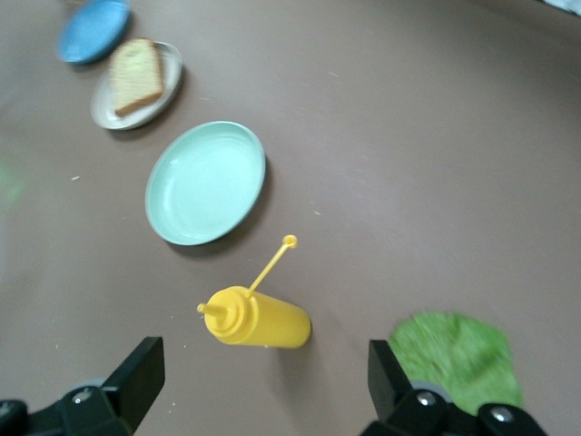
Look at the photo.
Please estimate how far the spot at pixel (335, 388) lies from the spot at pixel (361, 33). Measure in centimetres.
49.5 cm
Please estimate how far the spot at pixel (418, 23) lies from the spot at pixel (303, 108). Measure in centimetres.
20.3 cm
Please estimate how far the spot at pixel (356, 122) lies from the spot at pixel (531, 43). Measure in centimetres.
22.9 cm
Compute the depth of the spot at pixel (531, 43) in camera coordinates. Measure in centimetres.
42.8 cm
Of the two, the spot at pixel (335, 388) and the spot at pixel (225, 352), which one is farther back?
the spot at pixel (225, 352)
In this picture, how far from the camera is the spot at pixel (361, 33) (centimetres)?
53.3 cm
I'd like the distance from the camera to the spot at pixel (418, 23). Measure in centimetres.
50.1 cm
